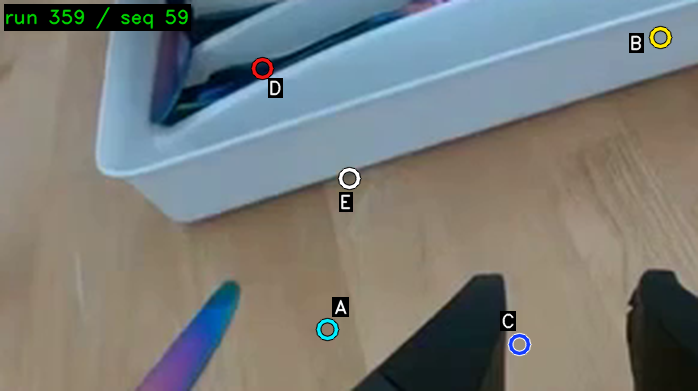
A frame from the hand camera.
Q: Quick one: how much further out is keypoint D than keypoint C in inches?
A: 5.5 in
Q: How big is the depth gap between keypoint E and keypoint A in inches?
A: 2.1 in
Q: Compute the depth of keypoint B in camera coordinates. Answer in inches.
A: 13.0 in
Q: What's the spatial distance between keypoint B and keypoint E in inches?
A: 6.3 in
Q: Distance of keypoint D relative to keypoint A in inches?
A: 6.6 in
